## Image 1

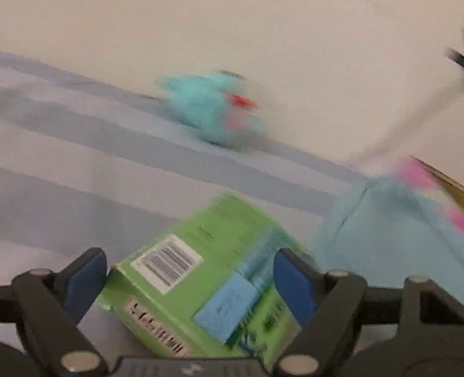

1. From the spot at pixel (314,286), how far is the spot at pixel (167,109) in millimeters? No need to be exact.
About 321 millimetres apart.
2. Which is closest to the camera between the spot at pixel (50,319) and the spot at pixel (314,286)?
The spot at pixel (50,319) is closer to the camera.
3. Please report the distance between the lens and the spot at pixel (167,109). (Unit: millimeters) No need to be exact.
I'd estimate 393 millimetres.
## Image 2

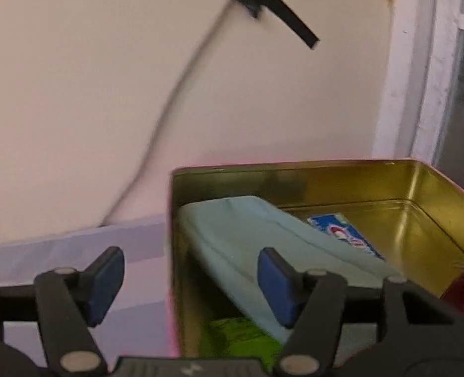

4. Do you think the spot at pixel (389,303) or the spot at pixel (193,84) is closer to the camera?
the spot at pixel (389,303)
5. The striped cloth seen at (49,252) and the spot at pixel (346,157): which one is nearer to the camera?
Closer: the striped cloth seen at (49,252)
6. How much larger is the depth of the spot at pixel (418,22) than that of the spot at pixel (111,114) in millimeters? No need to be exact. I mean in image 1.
102 millimetres farther.
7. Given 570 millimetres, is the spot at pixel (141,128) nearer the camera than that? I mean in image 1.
Yes.
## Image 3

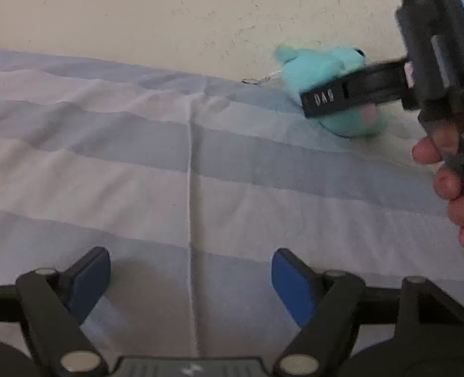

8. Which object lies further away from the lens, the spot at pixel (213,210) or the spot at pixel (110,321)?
The spot at pixel (213,210) is the more distant one.
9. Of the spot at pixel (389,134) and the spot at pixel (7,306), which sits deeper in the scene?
The spot at pixel (389,134), I'd say.
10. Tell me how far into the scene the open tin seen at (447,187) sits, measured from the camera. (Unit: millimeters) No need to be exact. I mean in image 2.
The depth is 326 millimetres.
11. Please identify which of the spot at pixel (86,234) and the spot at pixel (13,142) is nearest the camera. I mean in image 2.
the spot at pixel (13,142)
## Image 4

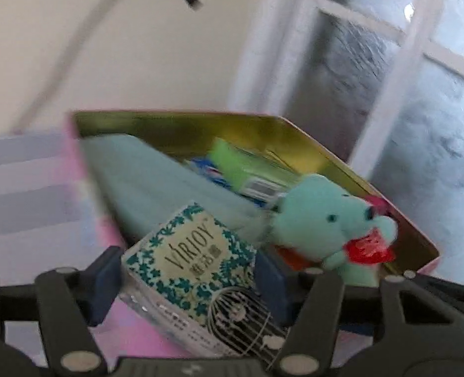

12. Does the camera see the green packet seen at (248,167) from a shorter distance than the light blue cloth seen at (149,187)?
No.
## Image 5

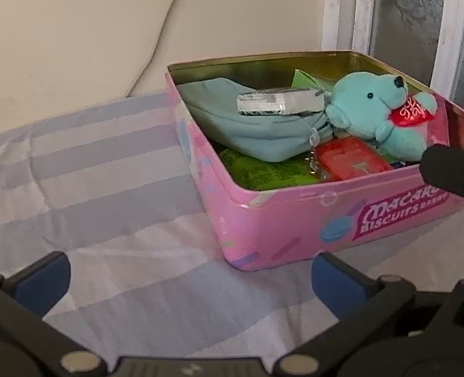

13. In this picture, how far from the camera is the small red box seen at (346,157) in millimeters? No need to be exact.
Roughly 290 millimetres.
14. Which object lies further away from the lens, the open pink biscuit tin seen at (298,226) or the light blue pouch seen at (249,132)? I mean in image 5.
The light blue pouch is farther.
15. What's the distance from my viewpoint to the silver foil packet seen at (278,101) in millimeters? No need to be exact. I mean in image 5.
Close to 289 millimetres.
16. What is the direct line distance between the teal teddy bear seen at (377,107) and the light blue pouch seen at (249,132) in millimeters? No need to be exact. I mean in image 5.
About 112 millimetres apart.
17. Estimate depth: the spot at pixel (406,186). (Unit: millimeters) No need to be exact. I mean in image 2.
It's roughly 390 millimetres from the lens.
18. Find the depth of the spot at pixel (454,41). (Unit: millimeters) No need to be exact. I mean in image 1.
450 millimetres or so.
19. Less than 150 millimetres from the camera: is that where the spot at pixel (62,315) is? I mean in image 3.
Yes.
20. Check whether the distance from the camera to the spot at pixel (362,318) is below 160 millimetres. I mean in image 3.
Yes.
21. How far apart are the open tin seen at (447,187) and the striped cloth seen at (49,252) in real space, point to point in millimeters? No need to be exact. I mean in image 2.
About 385 millimetres apart.
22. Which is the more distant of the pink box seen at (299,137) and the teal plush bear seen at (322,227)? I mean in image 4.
The pink box, it's more distant.
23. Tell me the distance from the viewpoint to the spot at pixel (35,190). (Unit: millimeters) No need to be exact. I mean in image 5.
Roughly 316 millimetres from the viewpoint.
